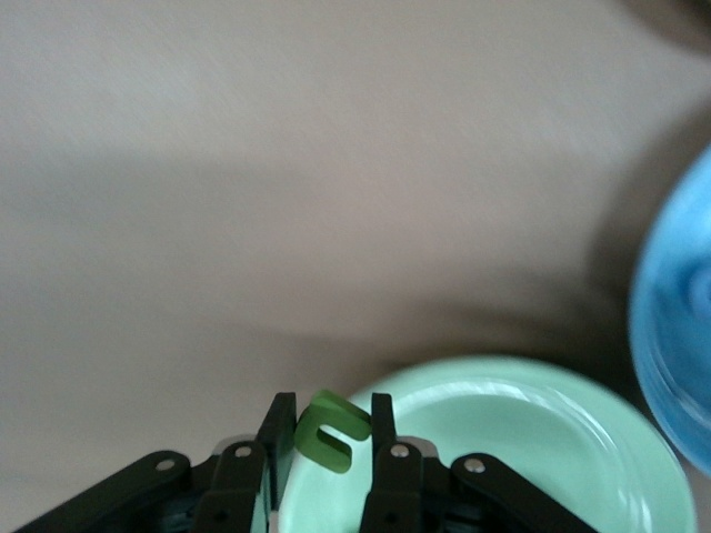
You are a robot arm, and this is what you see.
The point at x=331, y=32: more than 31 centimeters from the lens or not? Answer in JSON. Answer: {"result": false}
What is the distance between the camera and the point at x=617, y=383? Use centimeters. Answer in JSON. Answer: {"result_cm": 21.6}
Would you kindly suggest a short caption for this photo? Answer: Gripper holding a green letter-shaped piece
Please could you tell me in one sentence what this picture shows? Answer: The picture shows a black gripper pinching a curved green piece over a light green plate, with part of a blue round object to the right.
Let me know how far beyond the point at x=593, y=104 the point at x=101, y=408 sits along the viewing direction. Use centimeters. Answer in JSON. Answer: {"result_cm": 4.9}
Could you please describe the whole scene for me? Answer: A black two-fingered gripper holds a small, curved green piece shaped like a letter, above a pale green plate. A translucent blue round object is partly visible at the right edge. They are set against a plain, light greyish-beige surface with soft shadows.
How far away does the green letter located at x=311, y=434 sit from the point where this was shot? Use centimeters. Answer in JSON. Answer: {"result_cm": 14.1}
